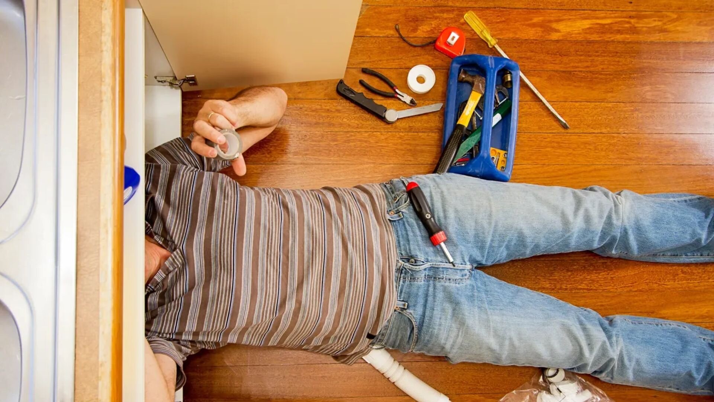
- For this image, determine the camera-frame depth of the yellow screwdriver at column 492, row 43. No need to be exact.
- 1.7 meters
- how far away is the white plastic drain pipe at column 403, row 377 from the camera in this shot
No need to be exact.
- 1.6 meters
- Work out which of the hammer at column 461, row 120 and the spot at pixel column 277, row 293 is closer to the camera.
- The spot at pixel column 277, row 293
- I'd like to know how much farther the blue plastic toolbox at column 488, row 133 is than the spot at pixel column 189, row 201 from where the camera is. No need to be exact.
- 0.3 meters
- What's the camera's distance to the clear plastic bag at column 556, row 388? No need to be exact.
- 1.6 meters
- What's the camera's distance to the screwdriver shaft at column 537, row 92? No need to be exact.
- 1.7 meters
